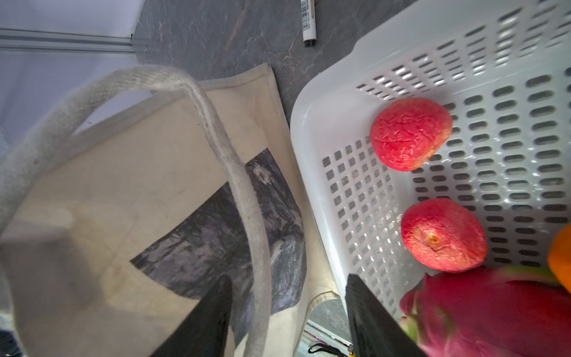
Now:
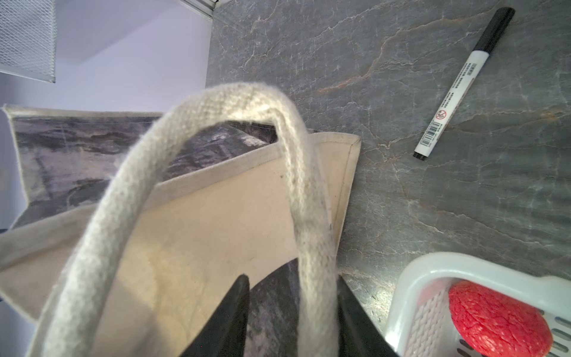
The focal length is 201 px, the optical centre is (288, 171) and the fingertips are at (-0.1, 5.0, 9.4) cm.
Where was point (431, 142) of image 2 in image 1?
[309, 23]
